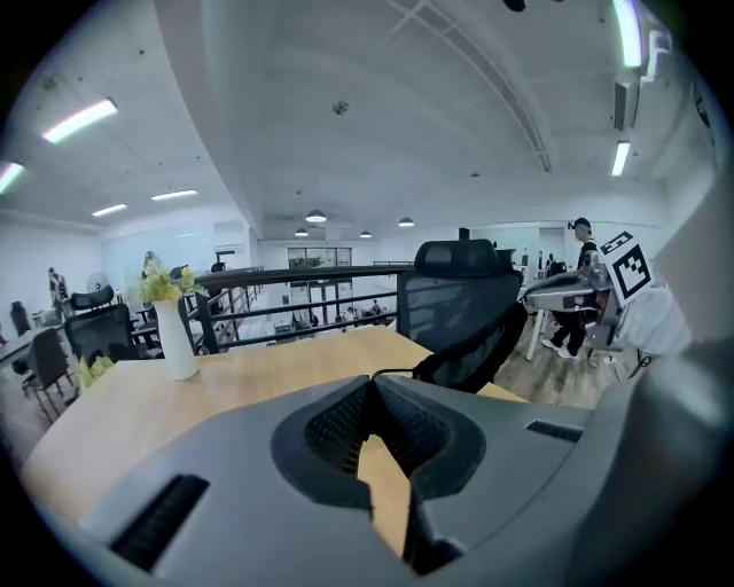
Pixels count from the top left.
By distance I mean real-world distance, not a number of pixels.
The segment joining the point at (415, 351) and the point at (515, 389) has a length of 135.2 cm.
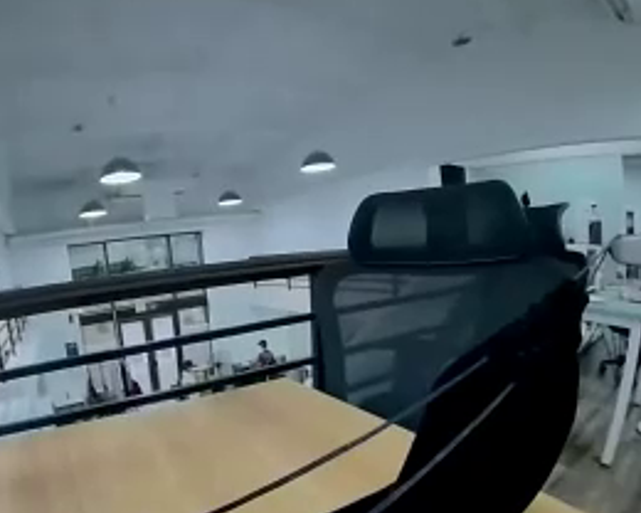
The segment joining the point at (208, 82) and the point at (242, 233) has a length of 304.2 cm.
